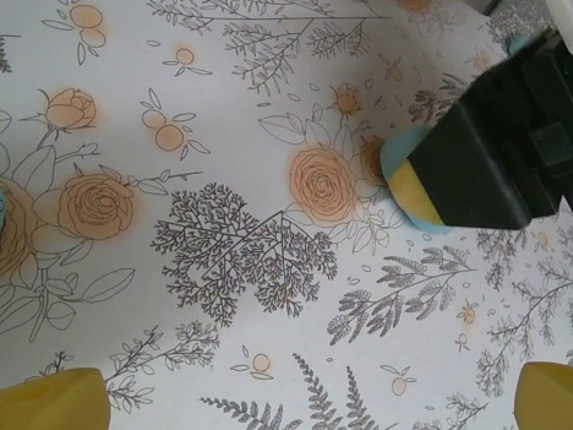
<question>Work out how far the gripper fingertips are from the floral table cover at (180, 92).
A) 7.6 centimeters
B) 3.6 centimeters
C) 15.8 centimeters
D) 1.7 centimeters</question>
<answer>C)</answer>
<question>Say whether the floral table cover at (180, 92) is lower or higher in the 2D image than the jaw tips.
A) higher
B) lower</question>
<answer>A)</answer>
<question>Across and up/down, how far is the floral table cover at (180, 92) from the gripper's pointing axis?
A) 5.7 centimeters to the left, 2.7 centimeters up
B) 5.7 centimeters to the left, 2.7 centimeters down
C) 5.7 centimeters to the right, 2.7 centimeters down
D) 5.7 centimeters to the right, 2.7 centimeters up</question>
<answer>A)</answer>
